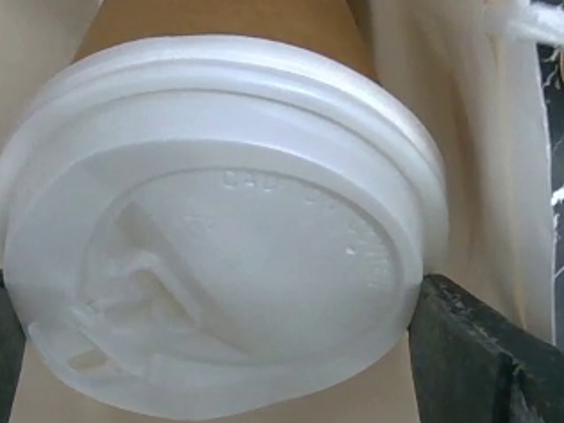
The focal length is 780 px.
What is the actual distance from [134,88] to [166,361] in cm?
6.0

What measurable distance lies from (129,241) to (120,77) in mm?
30

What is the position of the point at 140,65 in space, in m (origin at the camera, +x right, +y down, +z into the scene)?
(-0.022, -0.023, 0.119)

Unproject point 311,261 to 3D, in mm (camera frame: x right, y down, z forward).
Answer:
(5, 9, 136)

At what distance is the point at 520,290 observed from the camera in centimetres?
13.3

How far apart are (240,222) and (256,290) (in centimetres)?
1.6

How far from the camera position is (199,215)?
0.13 metres

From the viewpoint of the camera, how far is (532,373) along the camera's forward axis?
9.4 centimetres

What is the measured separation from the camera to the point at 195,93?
4.71 inches

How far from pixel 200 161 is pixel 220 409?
0.07 m

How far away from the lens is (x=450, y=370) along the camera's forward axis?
0.12 m

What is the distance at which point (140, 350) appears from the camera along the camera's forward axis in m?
0.15

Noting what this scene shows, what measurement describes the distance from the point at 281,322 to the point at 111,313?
3.2 cm

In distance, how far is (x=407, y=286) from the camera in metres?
0.14

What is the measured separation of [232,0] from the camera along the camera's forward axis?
143 millimetres

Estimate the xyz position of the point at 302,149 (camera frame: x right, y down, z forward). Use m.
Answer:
(0.003, -0.010, 0.121)

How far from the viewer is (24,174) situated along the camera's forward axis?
0.416ft

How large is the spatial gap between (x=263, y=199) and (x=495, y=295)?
0.155 feet
